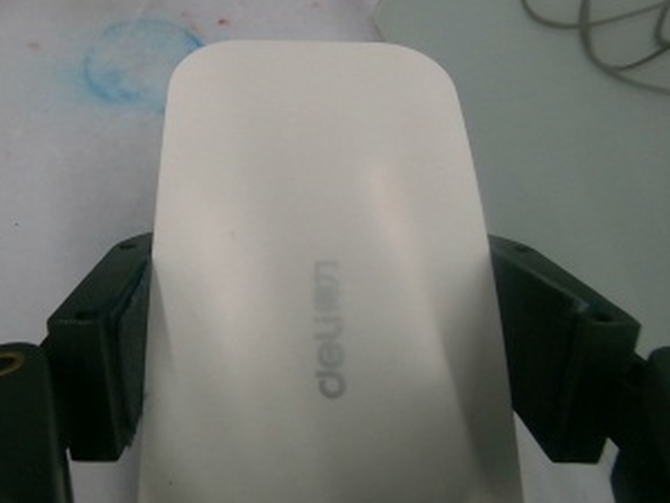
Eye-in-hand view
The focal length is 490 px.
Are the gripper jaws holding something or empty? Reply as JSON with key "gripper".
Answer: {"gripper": "holding something"}
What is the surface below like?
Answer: It is a pale, flat surface with a few coloured marks on it.
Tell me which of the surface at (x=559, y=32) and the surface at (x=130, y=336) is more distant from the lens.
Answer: The surface at (x=559, y=32) is more distant.
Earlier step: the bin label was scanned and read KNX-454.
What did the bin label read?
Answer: KNX-454
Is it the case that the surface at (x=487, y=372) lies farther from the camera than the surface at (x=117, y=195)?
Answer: no
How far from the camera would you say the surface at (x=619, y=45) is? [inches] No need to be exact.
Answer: Estimated at 6 inches.
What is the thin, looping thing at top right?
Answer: a grey cable or cord
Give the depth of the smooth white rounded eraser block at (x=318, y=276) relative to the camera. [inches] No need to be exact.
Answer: Depth: 3 inches.
